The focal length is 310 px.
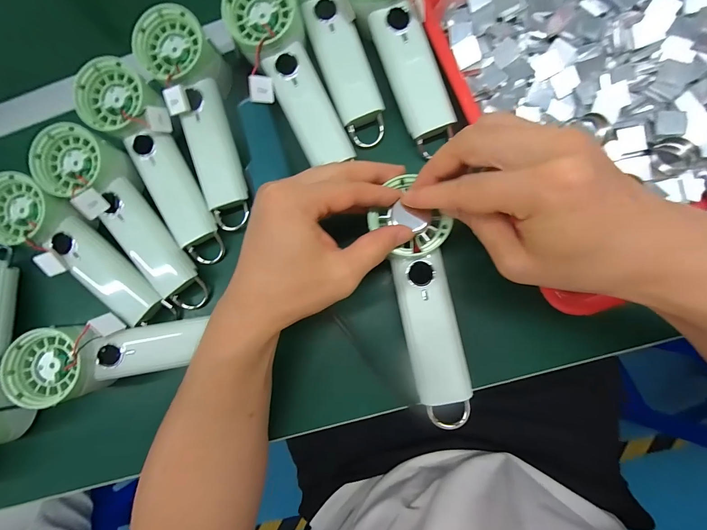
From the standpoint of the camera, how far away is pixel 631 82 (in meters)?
0.26

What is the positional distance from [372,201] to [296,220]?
61 millimetres

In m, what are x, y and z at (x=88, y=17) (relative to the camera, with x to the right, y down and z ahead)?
(-0.542, -0.506, 0.635)

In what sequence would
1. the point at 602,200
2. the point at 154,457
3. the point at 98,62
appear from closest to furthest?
the point at 602,200 < the point at 154,457 < the point at 98,62

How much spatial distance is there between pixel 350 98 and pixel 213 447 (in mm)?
305

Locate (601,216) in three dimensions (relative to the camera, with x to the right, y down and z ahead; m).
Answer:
(0.124, -0.024, 0.155)

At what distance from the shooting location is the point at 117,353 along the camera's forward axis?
26.5 cm

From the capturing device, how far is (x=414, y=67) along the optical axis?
0.889 ft

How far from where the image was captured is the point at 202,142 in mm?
285

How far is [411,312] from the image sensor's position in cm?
24.3

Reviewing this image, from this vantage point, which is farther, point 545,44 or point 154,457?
point 545,44

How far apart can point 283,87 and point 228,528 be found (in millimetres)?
363

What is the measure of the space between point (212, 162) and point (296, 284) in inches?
7.07

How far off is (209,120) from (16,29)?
0.54 m

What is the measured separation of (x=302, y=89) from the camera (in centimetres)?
27.9

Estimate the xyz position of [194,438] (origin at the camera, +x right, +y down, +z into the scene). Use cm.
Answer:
(-11.2, 12.2, 21.8)

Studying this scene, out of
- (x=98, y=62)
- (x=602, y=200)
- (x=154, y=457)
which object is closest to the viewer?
(x=602, y=200)

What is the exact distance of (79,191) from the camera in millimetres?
262

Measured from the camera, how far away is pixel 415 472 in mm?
350

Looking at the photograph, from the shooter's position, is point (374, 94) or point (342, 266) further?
point (374, 94)

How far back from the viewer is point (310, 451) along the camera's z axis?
42.2 cm

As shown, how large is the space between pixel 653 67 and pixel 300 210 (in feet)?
1.05
